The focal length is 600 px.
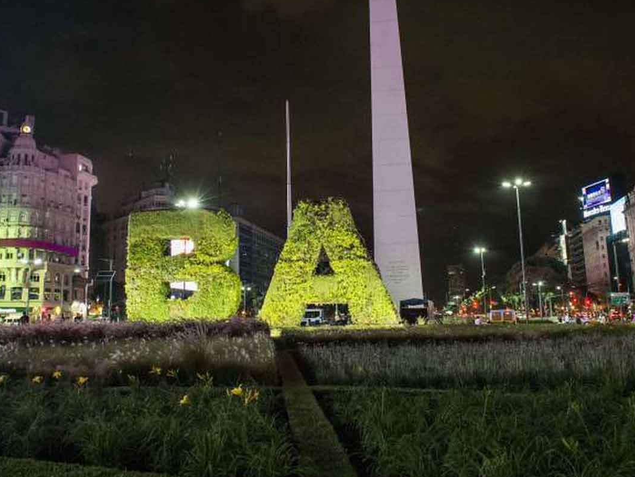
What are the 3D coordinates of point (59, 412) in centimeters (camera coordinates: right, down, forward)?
(-355, 238, 824)

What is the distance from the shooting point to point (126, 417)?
7.68 m

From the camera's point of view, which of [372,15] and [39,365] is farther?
[372,15]

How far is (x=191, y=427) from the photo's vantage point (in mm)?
7255

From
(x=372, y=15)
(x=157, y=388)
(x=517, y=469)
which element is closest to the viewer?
(x=517, y=469)

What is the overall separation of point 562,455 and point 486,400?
225 cm

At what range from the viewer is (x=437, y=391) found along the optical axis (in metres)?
9.71

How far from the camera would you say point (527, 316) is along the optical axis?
48.5 metres

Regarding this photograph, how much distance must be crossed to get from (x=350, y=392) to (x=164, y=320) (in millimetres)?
12993

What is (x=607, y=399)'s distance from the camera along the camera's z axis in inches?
365

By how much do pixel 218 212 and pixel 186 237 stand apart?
1.53 m

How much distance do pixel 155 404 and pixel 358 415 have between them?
283cm

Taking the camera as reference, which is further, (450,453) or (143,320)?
(143,320)

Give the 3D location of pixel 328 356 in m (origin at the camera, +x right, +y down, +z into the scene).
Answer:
(0.25, 2.76, 14.27)

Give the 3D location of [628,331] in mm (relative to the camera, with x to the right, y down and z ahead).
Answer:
(9603, 2852, 19149)

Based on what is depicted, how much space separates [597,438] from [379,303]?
54.3 ft

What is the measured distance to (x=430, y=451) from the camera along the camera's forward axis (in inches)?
252

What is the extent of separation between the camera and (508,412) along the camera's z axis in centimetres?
822

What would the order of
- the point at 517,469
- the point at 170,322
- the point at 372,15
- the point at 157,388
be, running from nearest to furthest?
the point at 517,469
the point at 157,388
the point at 170,322
the point at 372,15

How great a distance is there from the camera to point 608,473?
17.9ft

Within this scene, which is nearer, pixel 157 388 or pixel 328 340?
pixel 157 388

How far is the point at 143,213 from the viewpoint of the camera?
22.3 m

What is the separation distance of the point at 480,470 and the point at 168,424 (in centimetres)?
374
